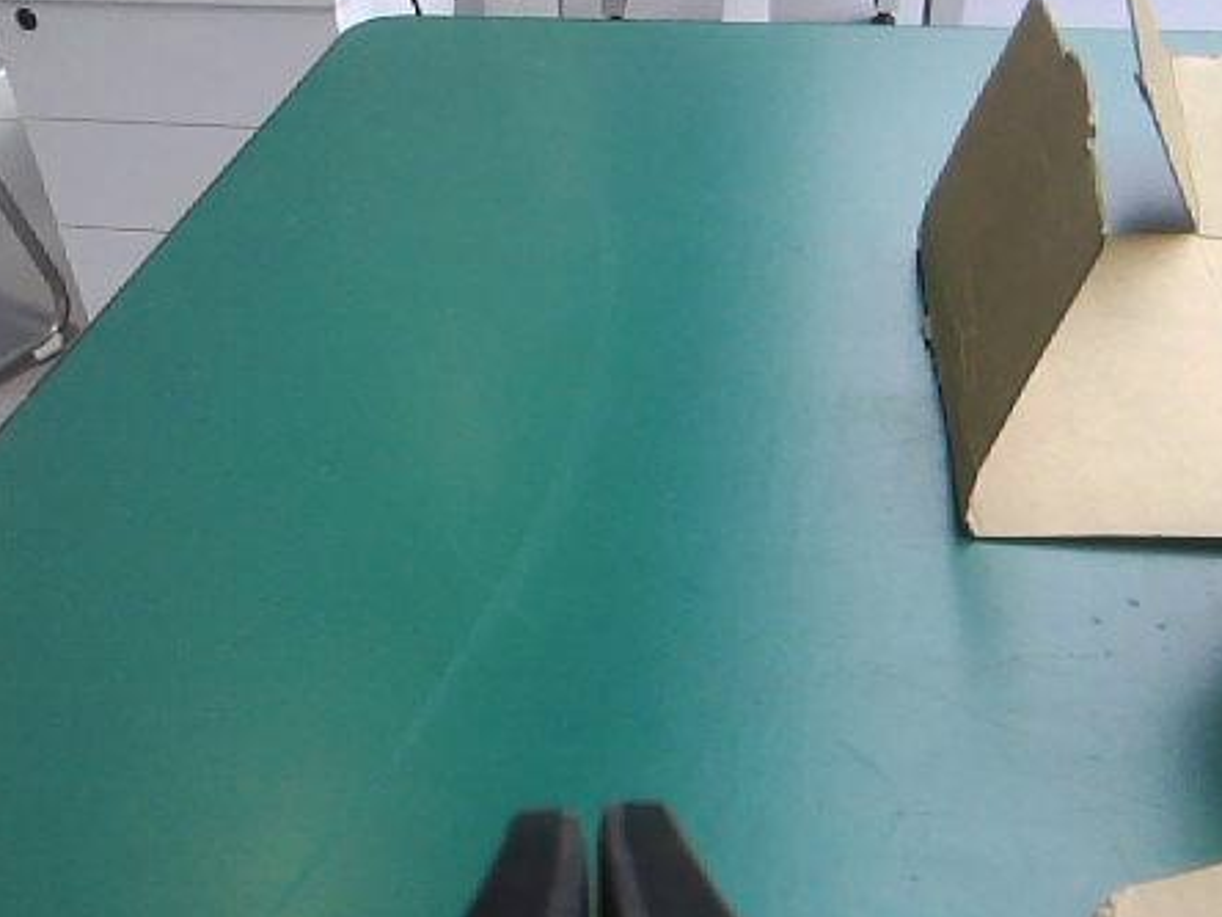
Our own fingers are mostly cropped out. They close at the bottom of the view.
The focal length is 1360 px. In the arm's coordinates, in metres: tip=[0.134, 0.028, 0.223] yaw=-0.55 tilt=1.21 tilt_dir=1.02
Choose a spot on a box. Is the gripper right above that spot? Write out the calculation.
Box: pixel (1140, 367)
Spot straight below the gripper: below the picture
Error right in the picture ≈ 0.191 m
Error up in the picture ≈ 0.319 m
Picture right, in the arm's axes = (cos(yaw), sin(yaw)) = (cos(-0.55), sin(-0.55)) = (0.853, -0.523)
Picture up, in the arm's axes = (-sin(yaw), cos(yaw)) = (0.523, 0.853)
Move = error right × picture right + error up × picture up = 0.191 × (0.853, -0.523) + 0.319 × (0.523, 0.853) = (0.330, 0.172) m
Goal = tip + move = (0.134, 0.028) + (0.330, 0.172) = (0.464, 0.200) m
Distance to move = √(0.330² + 0.172²) = 0.372 m
Lined up (within 0.02 m)? 0.372 ≥ 0.02, so no
